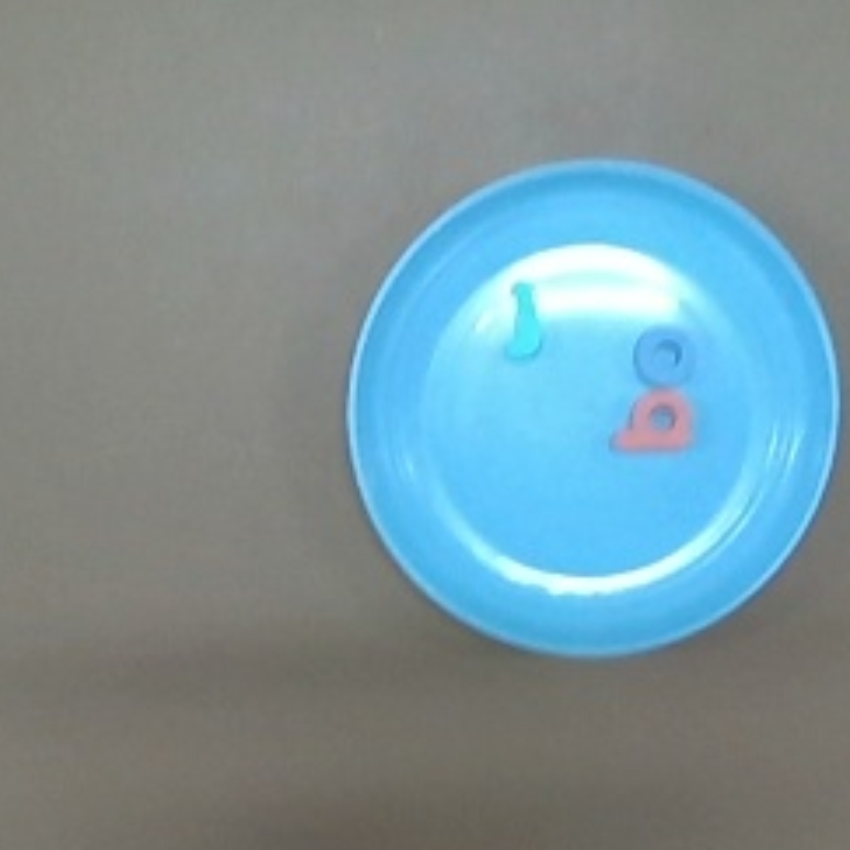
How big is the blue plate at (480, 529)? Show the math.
Actual size ~ 19.9 cm
Opposite edges: (594, 162), (594, 655)
Size in pixels = 655 - 162 = 493 px
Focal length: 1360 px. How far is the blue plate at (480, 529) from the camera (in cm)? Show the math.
Distance = focal length * actual size / size in pixels = 1360 * 19.9 / 493 = 54.9 cm
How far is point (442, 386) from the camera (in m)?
0.559
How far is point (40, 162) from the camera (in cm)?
55.1
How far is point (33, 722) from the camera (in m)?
0.593
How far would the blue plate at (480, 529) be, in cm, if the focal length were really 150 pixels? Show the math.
Distance = focal length * actual size / size in pixels = 150 * 19.9 / 493 = 6.1 cm
